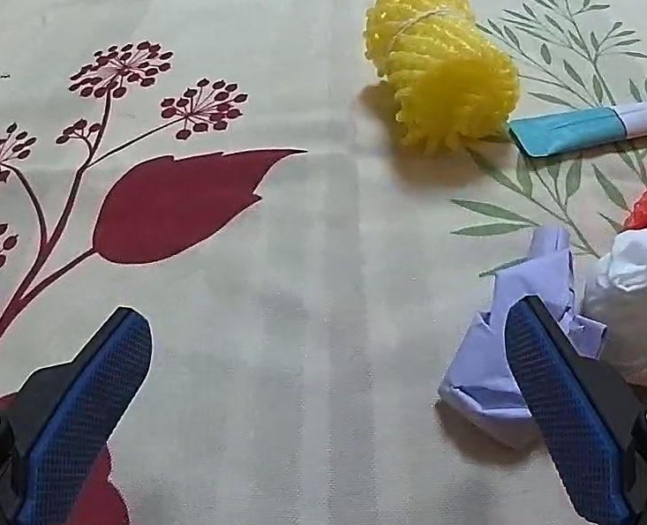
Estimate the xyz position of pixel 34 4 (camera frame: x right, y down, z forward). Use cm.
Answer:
(-21.0, -17.7, 31.7)

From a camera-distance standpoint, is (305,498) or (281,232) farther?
(281,232)

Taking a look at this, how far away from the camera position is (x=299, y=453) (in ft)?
0.466

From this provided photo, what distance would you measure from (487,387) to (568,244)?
59 mm

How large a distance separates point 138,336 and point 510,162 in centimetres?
15.4

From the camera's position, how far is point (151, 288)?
0.575 ft

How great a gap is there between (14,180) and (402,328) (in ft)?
0.565

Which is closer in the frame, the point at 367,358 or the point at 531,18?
the point at 367,358

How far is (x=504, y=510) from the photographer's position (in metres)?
0.129

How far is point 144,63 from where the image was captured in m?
0.256

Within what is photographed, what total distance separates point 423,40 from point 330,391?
0.413 ft

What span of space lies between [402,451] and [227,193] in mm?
112

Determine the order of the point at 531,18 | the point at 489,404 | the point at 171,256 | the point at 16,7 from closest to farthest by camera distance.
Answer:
the point at 489,404 → the point at 171,256 → the point at 531,18 → the point at 16,7

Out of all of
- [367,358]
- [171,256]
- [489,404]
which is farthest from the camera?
[171,256]

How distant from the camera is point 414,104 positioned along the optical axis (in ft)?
0.620

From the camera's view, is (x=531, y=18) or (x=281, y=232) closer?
(x=281, y=232)

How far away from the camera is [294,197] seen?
19.6 cm

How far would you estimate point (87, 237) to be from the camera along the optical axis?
0.190 metres

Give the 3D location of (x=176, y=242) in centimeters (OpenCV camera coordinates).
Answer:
(-5.1, -0.6, 18.6)

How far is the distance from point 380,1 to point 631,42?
16.2 cm

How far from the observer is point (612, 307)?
131mm

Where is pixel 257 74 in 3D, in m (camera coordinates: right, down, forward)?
(-0.032, -0.088, 0.244)

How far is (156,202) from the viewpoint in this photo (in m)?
0.198
